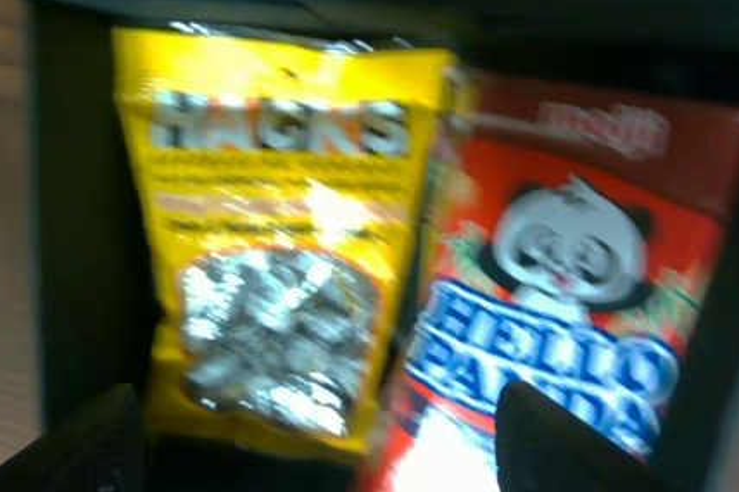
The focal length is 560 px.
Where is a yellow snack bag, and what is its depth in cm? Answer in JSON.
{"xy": [280, 128], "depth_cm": 18.7}
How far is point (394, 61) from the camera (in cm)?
17.8
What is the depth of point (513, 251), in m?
0.127
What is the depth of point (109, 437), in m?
0.080
